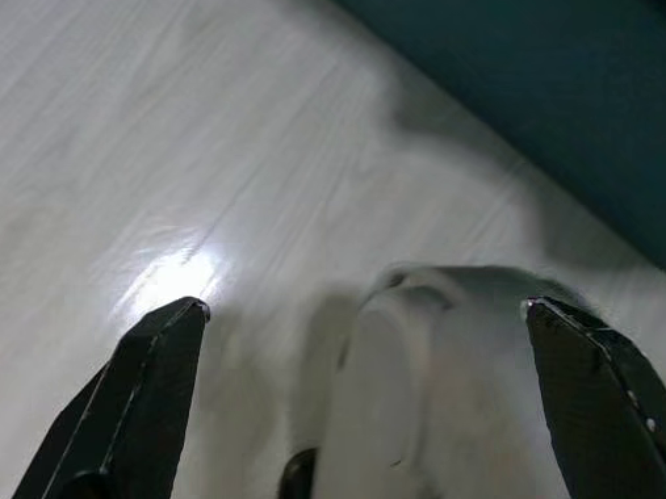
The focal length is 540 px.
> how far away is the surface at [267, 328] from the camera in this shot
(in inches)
approximately 19 inches
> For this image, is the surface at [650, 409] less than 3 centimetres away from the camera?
no
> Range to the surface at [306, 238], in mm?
approximately 489 millimetres
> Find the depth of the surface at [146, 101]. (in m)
approximately 0.47 metres
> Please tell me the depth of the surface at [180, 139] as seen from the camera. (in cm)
approximately 48 centimetres
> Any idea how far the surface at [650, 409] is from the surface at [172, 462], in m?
approximately 0.07 metres
